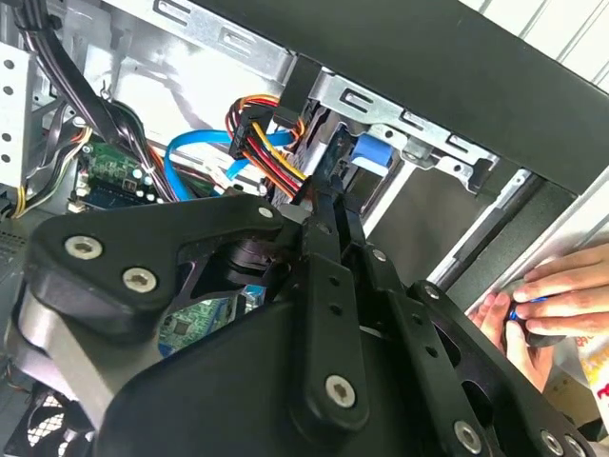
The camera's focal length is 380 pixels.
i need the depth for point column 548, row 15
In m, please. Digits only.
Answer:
0.273
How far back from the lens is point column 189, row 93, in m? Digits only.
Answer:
0.300
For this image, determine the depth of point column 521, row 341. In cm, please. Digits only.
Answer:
38.5
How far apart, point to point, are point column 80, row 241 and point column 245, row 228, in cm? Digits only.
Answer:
4.0
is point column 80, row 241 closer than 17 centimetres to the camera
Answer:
yes
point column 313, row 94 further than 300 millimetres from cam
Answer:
no
